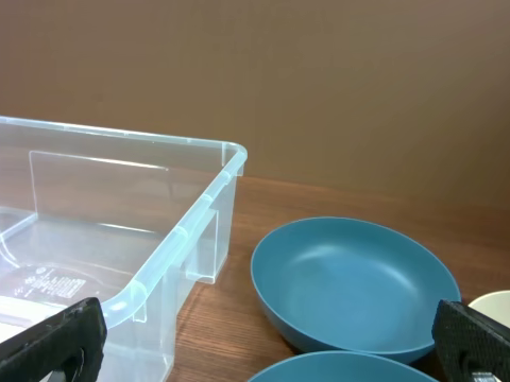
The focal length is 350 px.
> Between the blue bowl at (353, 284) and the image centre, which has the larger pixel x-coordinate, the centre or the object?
The object
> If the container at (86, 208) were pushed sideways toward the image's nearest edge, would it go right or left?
Left
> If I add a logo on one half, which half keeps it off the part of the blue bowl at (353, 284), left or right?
Left
